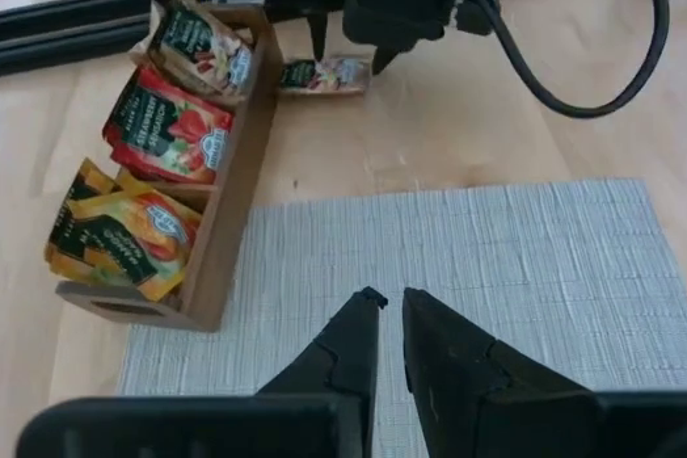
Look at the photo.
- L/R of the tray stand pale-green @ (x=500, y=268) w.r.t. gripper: Right.
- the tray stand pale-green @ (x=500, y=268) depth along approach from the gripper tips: 155 mm.
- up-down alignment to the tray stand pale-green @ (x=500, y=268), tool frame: Down by 65 mm.
